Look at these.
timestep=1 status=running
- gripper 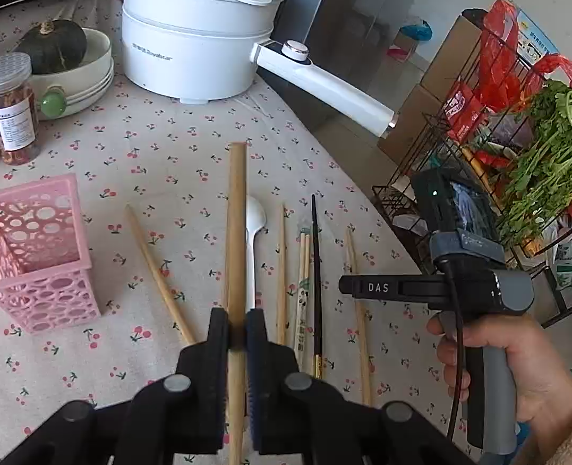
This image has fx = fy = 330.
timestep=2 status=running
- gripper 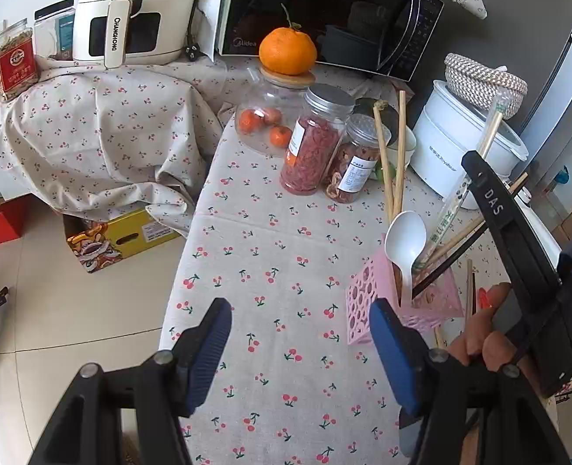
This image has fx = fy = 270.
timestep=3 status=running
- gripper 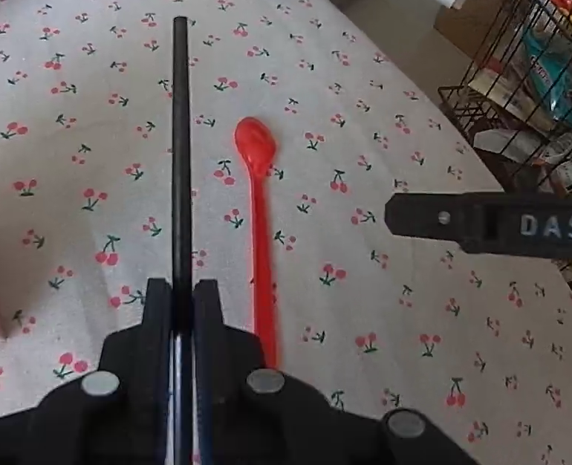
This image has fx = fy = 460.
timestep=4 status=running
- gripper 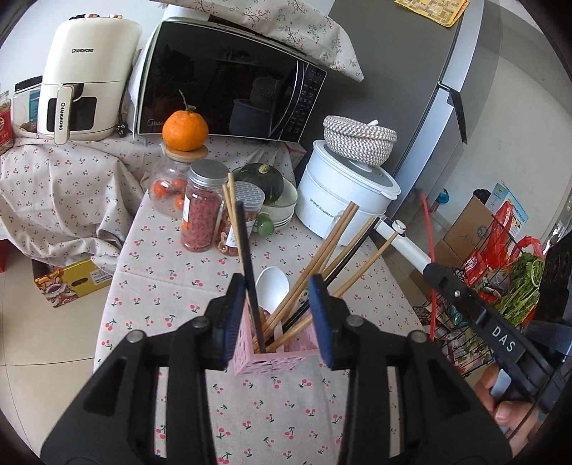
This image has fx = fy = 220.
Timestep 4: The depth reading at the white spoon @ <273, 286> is 20 cm.
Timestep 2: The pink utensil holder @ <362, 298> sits 25 cm from the camera.
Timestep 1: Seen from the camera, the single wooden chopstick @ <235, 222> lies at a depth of 15 cm.
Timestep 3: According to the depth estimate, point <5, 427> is 6 cm from the camera.
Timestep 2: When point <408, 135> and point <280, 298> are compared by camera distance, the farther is point <408, 135>.
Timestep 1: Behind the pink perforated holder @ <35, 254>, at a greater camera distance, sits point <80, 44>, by 9 cm.
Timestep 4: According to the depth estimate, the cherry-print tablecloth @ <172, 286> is 29 cm from the camera.
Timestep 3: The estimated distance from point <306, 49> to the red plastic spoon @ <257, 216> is 17 cm.
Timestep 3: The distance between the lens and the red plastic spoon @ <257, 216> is 26 cm.
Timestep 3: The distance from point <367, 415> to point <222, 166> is 17 cm.
